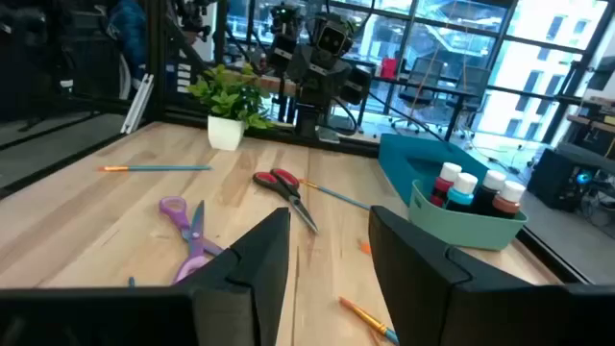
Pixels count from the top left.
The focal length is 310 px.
<question>A puck slides from the teal tray near (x=452, y=216) horizontally toward the left border of the image. Will it go over the image's central vertical line?</question>
<answer>yes</answer>
<question>From the middle of the image, which direction, left or right, should a sideways sweep go so that it meets the teal tray near (x=452, y=216) on its way to the border?</question>
<answer>right</answer>
<question>With 12 o'clock as straight ahead, which is closer to the direction of the paint bottles near (x=461, y=194) for a viewer in front of the camera looking back at it: 3 o'clock or 9 o'clock?</question>
<answer>9 o'clock</answer>
